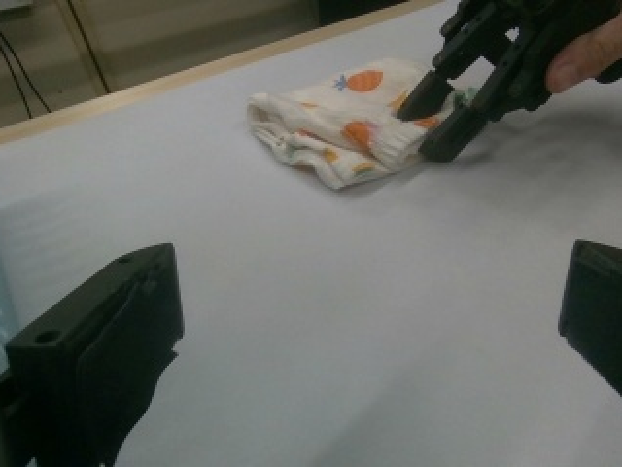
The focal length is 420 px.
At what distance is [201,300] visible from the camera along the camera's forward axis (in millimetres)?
206

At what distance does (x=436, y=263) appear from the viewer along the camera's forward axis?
20.9cm

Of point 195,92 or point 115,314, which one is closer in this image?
point 115,314

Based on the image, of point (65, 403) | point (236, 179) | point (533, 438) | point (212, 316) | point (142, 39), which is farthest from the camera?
point (142, 39)

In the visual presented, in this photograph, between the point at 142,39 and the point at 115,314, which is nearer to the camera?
the point at 115,314

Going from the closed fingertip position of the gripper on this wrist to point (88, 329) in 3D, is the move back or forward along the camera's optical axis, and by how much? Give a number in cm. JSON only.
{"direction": "back", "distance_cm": 4.7}

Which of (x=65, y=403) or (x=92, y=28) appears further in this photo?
(x=92, y=28)

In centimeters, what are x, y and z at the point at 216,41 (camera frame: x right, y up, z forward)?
(-34.5, 70.3, 155.9)

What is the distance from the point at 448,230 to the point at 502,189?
52mm

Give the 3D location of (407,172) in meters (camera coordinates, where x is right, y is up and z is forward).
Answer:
(0.062, 0.040, 0.271)

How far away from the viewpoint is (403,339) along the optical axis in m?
0.178

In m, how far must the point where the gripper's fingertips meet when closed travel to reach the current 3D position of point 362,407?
0.074

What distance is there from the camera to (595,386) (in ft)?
0.506

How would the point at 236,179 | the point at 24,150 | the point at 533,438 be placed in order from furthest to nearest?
the point at 24,150
the point at 236,179
the point at 533,438

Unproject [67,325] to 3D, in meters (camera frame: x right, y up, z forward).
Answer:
(-0.036, -0.014, 0.064)

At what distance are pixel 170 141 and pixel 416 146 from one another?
0.618 ft

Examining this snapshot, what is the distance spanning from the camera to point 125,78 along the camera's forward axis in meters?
1.417

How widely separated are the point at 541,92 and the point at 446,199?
78 millimetres

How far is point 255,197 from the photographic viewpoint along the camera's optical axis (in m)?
0.265

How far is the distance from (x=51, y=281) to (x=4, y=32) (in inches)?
49.86

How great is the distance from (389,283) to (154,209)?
0.154 m

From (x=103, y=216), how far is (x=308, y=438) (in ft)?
0.622

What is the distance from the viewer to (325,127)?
0.269m

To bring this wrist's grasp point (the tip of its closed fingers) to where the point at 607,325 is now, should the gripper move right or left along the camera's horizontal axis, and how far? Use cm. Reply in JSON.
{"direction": "right", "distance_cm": 4.3}

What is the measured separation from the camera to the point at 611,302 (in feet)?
0.255

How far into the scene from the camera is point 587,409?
14.8 cm

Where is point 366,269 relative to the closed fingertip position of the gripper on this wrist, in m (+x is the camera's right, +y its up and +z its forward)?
(0.013, -0.010, 0.098)
